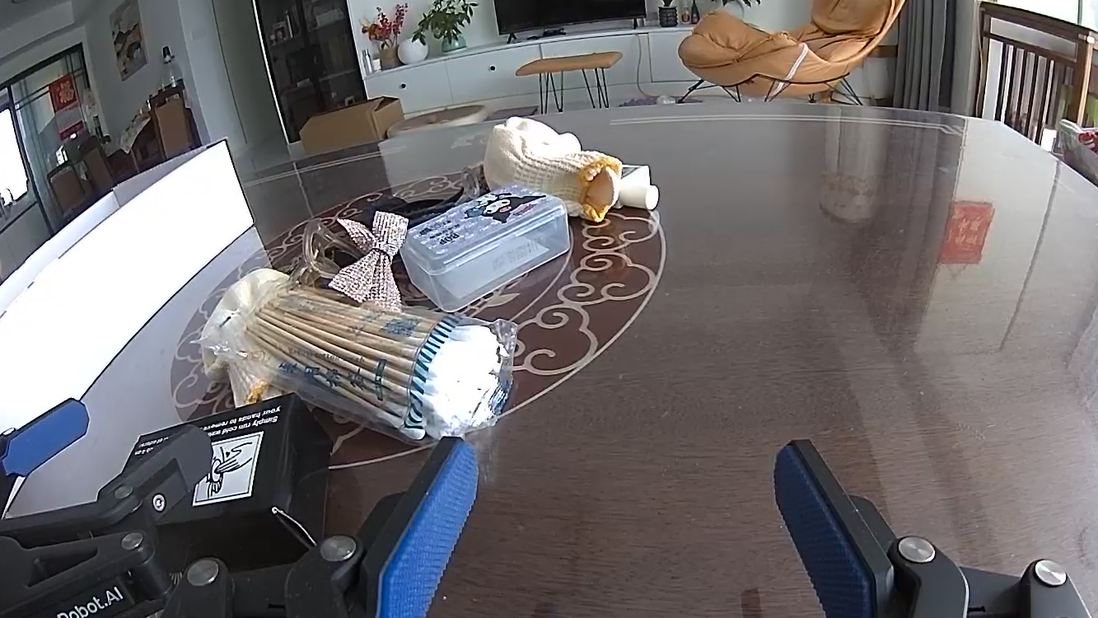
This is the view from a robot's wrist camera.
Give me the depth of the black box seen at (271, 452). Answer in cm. About 14.8 cm.
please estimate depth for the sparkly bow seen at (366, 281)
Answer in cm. Somewhere near 23.0 cm.
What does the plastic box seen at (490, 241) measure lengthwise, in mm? Around 96 mm long.
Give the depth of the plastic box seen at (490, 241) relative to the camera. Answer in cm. Approximately 26.8 cm.
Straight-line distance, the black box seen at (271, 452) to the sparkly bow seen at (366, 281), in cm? About 10.6 cm, straight-line.
